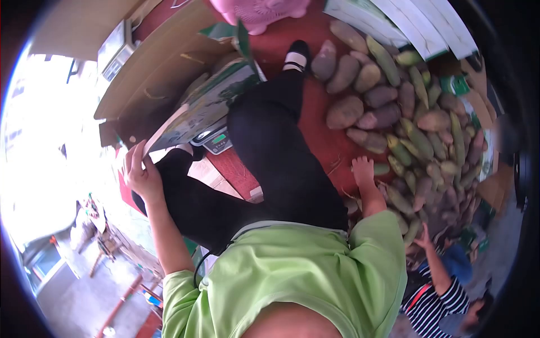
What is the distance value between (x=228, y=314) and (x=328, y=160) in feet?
1.98

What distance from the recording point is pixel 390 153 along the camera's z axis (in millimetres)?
575

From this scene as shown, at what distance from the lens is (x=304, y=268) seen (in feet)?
0.65

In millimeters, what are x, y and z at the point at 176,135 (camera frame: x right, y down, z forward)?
(-252, -92, 438)

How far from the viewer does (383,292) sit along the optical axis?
129 millimetres

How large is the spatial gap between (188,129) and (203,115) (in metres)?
0.07

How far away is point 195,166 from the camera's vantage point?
762 millimetres

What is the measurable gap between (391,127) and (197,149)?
2.688 feet

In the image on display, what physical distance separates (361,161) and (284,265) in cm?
50.0

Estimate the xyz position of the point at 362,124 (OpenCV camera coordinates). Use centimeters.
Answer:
(35.2, -15.8, 54.1)

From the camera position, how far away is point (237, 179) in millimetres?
748

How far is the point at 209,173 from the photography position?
2.486 ft

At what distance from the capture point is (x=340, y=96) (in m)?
0.52

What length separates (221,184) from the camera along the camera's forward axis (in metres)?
0.76

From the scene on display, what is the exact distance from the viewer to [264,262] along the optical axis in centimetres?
23.2

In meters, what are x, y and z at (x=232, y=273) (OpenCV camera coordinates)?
(-0.051, 0.167, 0.233)

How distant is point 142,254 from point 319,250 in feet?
5.99
